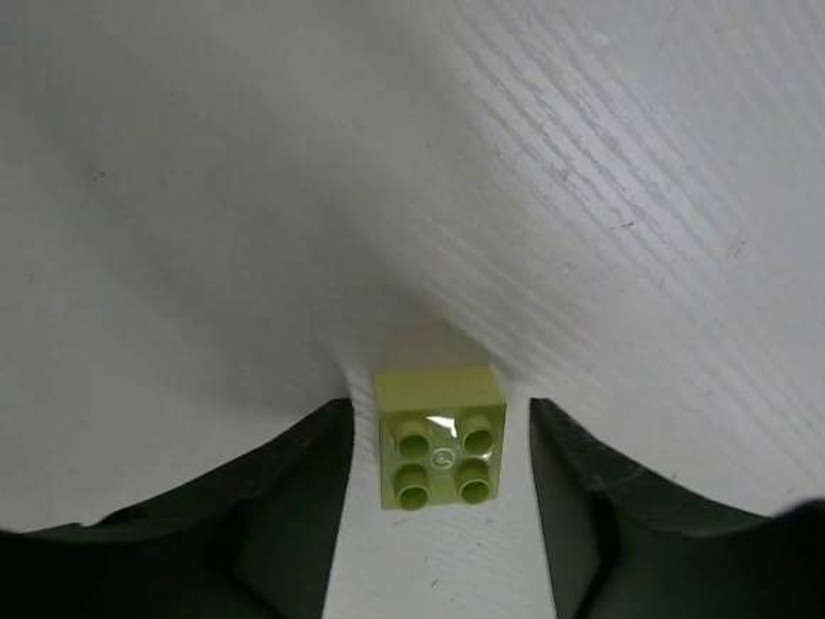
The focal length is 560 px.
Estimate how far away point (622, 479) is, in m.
0.088
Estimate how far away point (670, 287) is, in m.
0.152
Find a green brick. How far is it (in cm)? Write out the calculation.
Position in the image: (440, 415)
Edges: (439, 370), (445, 503)
Apparent span = √((445 − 439)² + (503 − 370)²) = 133 px
Real span ≈ 3.5 cm
Distance = focal length × real span / apparent span = 560 × 3.5 / 133 = 14.7 cm
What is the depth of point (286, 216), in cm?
12.5
